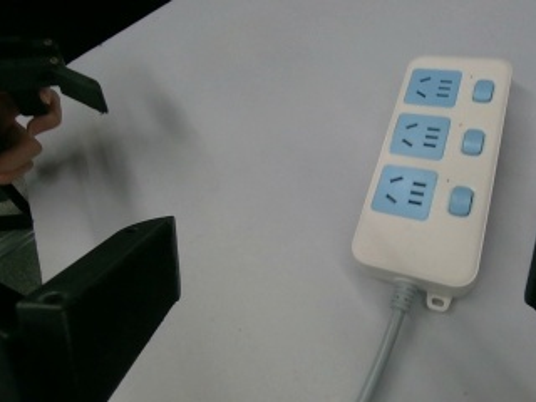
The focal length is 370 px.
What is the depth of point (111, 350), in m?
0.067
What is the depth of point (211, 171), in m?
0.310
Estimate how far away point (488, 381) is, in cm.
19.0
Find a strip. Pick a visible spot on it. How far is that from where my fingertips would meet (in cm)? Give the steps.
Where the fingertips would meet: at (343, 222), depth ~ 11.2 cm
Strip: at (432, 168), depth ~ 22.4 cm
Forward = object depth - fingertip depth = 22.4 - 11.2 = 11.2 cm
Right of the fingertips ~ 6.4 cm
Down from the fingertips ~ -2.7 cm
Distance = sqrt(forward**2 + right**2 + down**2) = sqrt(11.2**2 + 6.4**2 + (-2.7)**2) = 13.2 cm
